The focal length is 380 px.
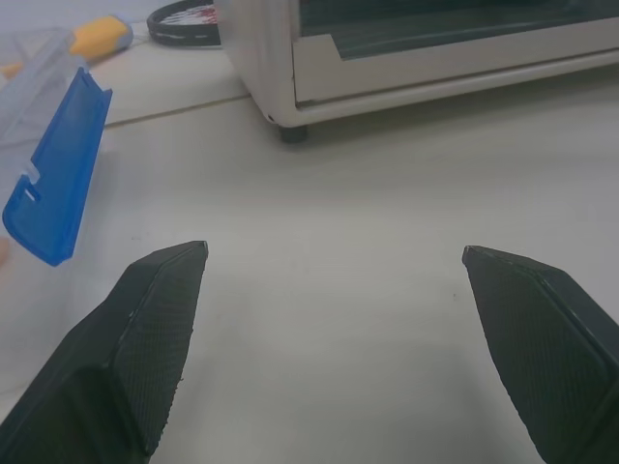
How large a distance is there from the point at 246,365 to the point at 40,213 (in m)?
0.08

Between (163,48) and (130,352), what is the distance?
1.356ft

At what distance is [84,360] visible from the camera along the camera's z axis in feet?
0.19

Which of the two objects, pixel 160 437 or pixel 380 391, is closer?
pixel 160 437

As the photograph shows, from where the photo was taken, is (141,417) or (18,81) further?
(18,81)

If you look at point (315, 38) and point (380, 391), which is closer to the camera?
point (380, 391)

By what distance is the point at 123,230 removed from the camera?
6.73 inches

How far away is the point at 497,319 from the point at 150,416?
7.4 cm

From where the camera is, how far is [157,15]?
0.40 m

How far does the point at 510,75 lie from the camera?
0.695ft

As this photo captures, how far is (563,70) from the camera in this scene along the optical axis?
0.22 m

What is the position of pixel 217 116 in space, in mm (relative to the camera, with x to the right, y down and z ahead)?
(-62, -79, 256)

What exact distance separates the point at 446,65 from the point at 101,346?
0.664ft

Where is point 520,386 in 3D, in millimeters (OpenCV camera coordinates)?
(42, 31, 75)

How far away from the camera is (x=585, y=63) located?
22.0 cm

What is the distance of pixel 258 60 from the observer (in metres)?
0.18

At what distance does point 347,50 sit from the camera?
7.10 inches

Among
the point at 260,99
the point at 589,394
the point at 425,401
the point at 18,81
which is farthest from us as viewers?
the point at 260,99

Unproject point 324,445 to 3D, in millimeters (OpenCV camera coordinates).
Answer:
(4, 56, 100)

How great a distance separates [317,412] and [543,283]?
0.223 feet

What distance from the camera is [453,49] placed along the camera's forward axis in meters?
0.19

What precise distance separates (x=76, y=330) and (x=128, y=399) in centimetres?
1.5

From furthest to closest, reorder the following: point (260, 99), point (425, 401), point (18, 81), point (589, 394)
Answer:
point (260, 99) > point (18, 81) > point (425, 401) > point (589, 394)
